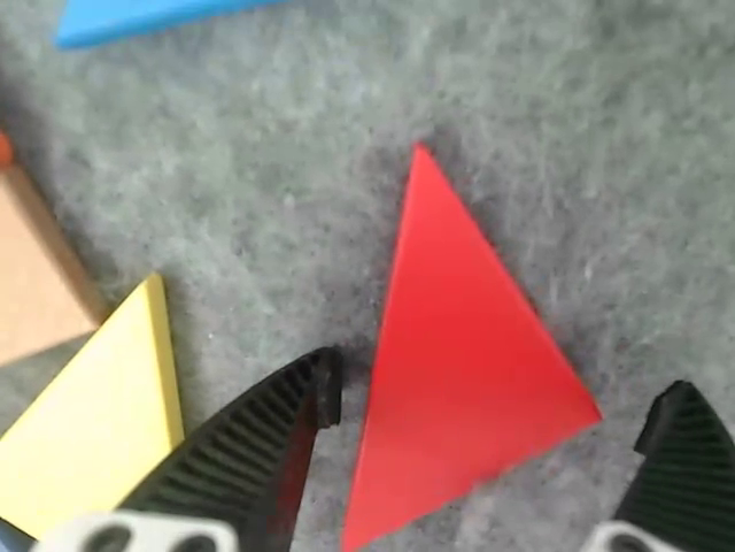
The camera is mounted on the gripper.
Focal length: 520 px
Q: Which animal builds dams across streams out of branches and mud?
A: Beavers build dams across streams out of branches and mud.
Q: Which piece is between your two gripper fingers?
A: The red triangle is between your two gripper fingers.
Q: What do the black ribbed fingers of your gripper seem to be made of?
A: They seem to be made of plastic or rubber.
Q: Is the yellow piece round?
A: No, it isn't.
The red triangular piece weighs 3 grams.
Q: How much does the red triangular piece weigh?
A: 3 grams
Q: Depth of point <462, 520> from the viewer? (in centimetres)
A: 12.9 cm
